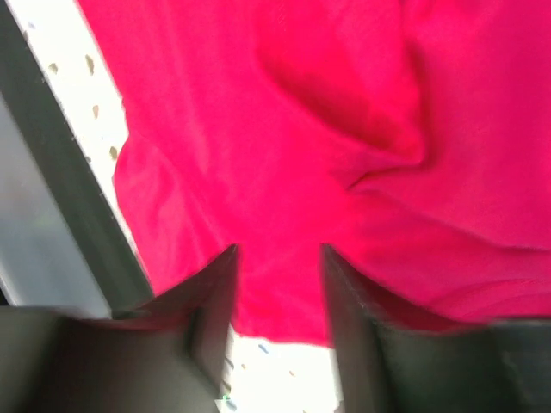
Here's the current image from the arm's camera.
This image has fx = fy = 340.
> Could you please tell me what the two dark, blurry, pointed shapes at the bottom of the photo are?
They are the fingers of the gripper.
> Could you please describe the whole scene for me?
A bright pinkish-red piece of fabric with some folds lies spread over a white surface dotted with small dark marks. Two dark gripper fingers reach in from the bottom of the view. On the left, a dark strip runs diagonally beside a plain grey area.
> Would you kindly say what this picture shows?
It shows a gripper above a creased, vivid pinkish-red cloth lying on a white, speckled surface.
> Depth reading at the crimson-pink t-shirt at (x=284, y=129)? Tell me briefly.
I'd say 7.7 in.
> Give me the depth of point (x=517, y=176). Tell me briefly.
That's 5.3 in.
